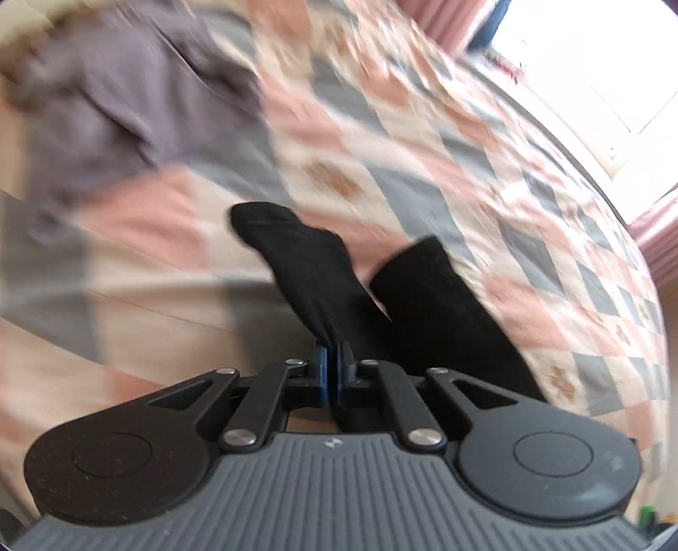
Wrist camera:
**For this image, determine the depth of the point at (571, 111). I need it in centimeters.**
162.0 cm

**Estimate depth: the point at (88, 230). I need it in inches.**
9.0 in

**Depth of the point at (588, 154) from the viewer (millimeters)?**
1570 mm

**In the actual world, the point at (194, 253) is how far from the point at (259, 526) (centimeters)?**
28.1 cm

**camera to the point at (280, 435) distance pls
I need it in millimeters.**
62 mm

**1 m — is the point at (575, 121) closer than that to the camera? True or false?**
False

